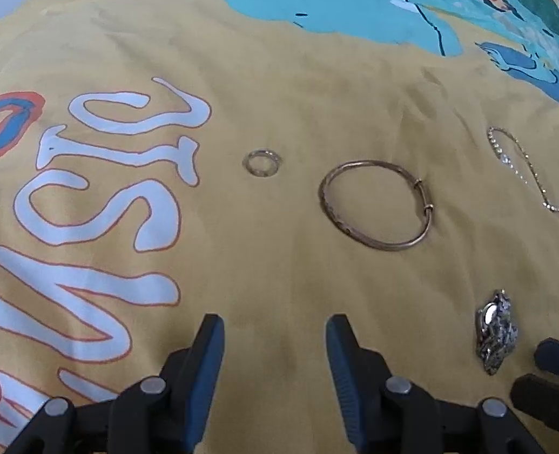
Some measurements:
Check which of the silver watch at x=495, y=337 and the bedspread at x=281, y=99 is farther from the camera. The bedspread, it's more distant.
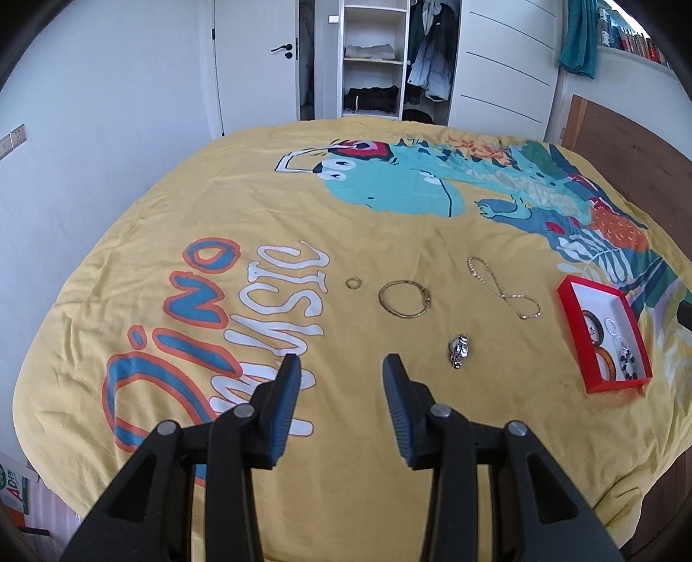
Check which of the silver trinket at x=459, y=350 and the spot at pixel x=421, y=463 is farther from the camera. The silver trinket at x=459, y=350, it's more distant.
